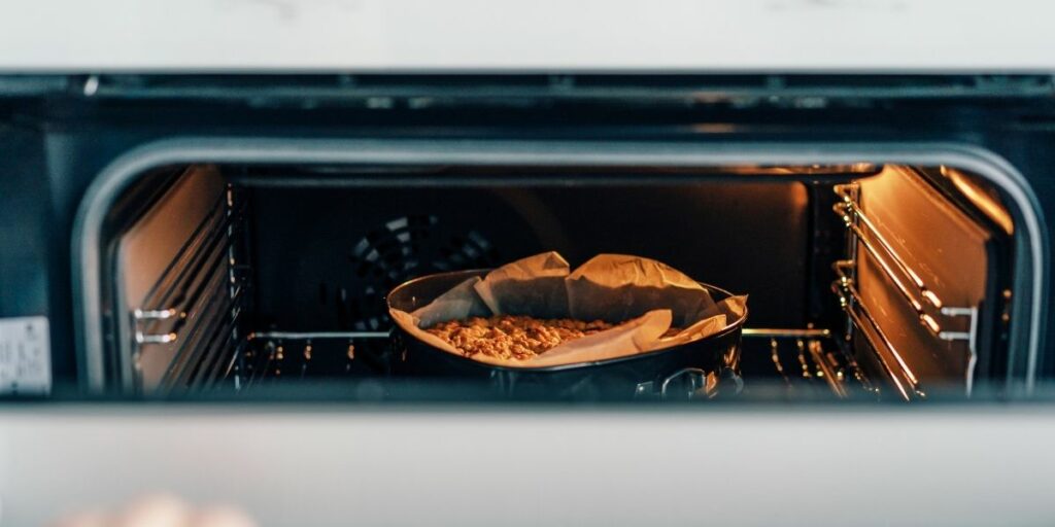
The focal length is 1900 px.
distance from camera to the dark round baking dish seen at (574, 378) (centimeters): 108
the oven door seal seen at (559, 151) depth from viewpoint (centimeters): 96
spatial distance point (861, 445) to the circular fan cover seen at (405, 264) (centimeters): 45
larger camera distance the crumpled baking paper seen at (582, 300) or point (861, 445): crumpled baking paper seen at (582, 300)
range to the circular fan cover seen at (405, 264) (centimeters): 128
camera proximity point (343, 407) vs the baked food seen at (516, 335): point (343, 407)
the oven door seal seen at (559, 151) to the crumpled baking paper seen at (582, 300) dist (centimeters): 30
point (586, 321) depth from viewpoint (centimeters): 126
